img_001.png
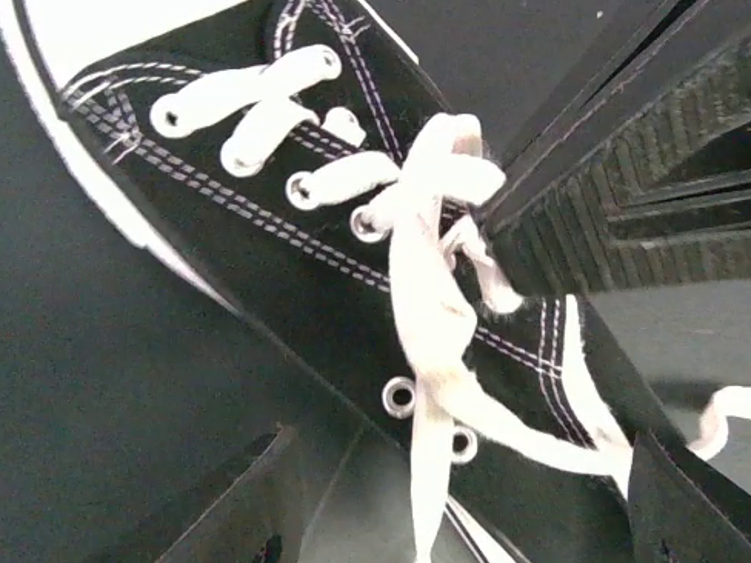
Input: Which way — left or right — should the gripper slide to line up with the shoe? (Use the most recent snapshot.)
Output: left
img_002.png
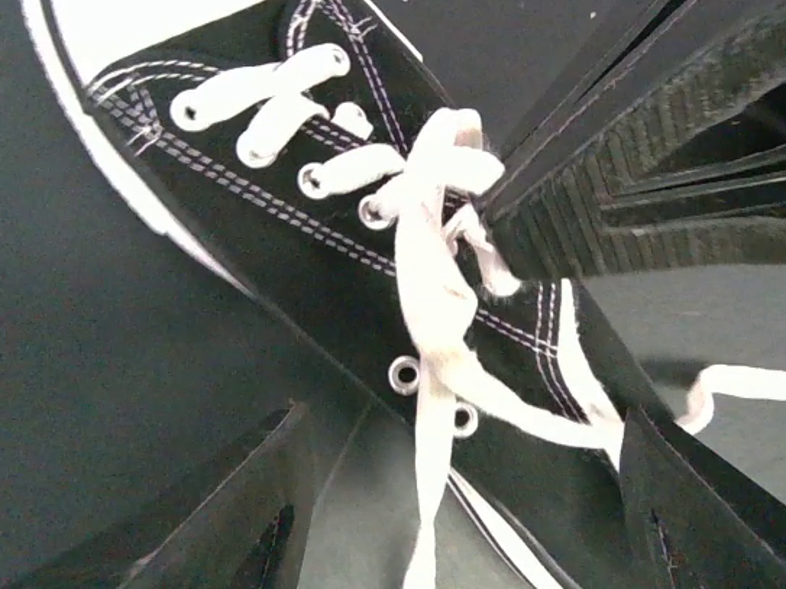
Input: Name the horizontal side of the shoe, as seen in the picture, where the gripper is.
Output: right
